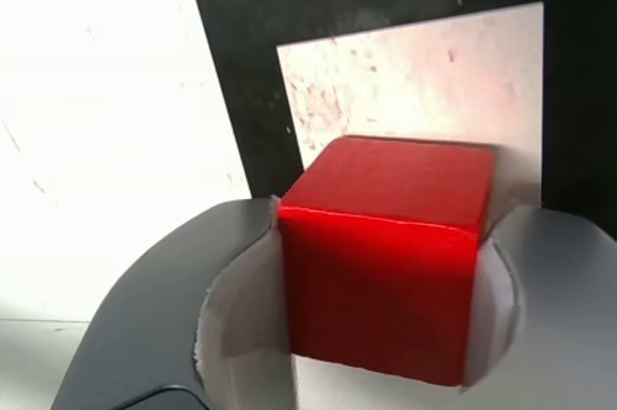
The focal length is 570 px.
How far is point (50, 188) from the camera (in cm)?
19.1
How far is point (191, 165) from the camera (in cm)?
16.9
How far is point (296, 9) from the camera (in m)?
0.135
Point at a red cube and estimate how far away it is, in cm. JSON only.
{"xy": [380, 223], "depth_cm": 10.7}
